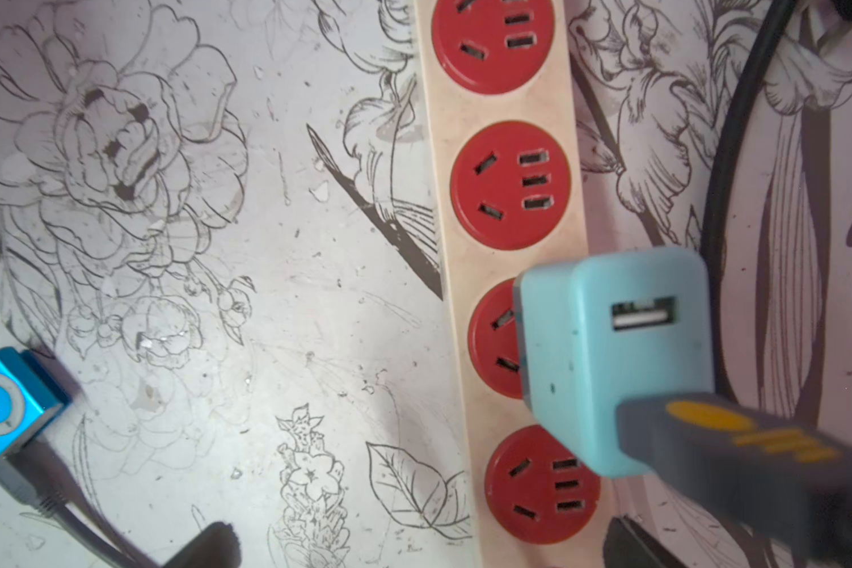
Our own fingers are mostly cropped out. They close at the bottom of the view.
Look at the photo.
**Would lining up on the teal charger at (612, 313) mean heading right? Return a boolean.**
True

